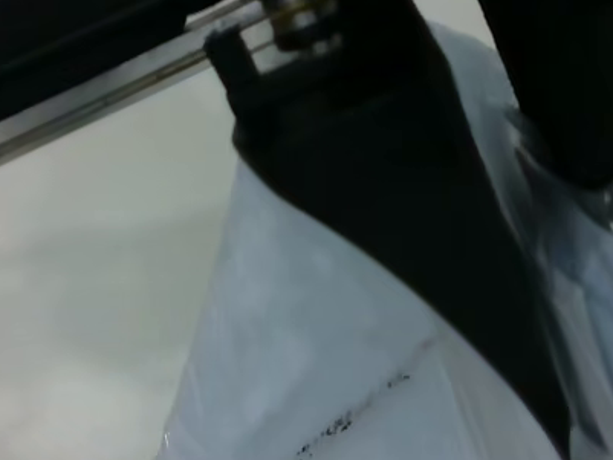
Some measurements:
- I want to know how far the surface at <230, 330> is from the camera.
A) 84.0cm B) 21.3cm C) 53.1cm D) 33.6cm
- D
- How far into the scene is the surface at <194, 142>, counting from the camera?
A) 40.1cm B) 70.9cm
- A
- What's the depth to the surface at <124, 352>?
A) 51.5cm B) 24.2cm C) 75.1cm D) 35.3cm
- D
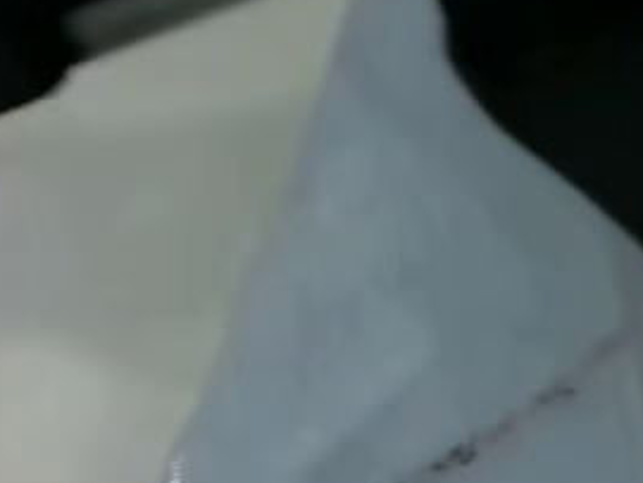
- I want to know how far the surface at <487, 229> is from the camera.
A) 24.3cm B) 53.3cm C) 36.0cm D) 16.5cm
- C
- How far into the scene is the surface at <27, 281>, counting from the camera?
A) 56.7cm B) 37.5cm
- B
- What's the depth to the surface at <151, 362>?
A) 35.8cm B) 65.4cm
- A
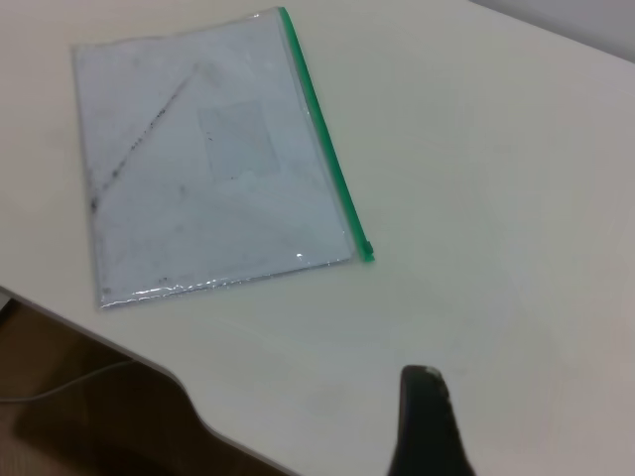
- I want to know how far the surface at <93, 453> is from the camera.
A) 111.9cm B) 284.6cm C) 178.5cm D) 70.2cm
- A
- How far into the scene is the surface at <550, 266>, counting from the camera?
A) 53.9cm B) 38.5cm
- A
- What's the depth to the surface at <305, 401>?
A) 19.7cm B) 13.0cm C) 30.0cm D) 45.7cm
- D
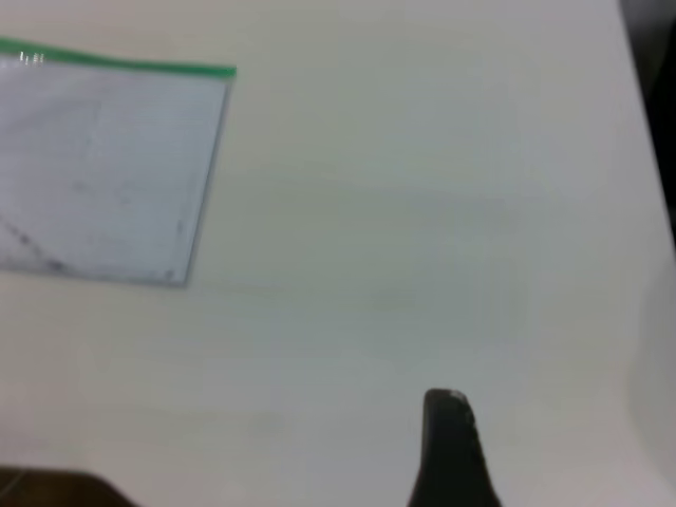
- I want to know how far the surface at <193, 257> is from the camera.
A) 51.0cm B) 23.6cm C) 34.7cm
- A
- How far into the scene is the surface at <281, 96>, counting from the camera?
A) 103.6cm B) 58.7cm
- B
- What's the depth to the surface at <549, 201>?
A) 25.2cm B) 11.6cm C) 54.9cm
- C
